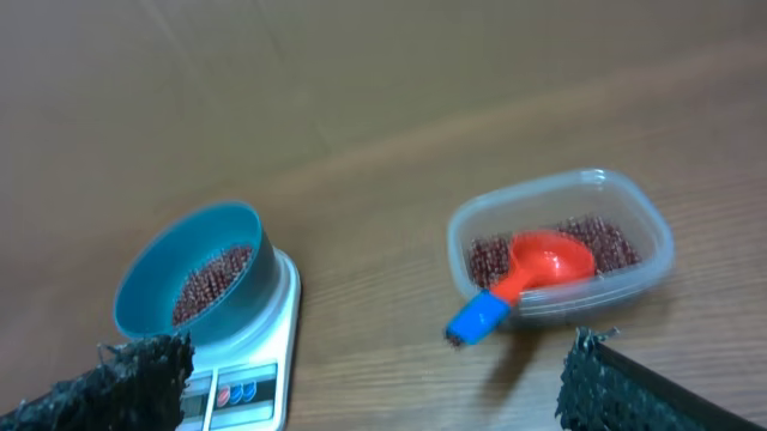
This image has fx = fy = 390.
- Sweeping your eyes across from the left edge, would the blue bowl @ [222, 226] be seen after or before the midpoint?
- Before
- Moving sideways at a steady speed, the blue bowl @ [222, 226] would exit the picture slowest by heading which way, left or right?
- Right
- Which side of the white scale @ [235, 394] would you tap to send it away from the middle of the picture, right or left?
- Right
